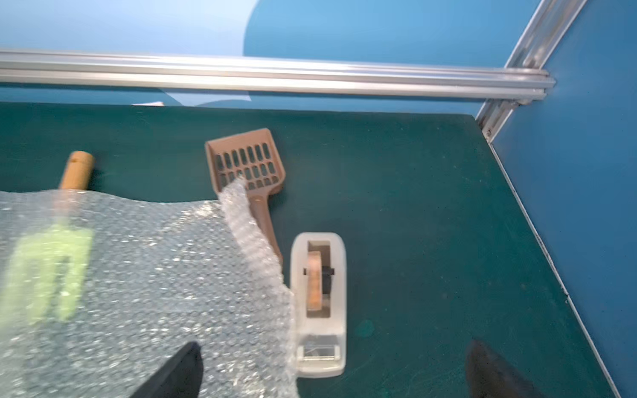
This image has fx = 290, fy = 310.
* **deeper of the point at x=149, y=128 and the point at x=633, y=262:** The point at x=149, y=128
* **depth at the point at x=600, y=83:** 33 cm
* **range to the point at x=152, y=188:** 38 cm
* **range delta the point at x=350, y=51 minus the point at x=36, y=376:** 19 cm
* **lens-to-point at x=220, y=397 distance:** 25 cm
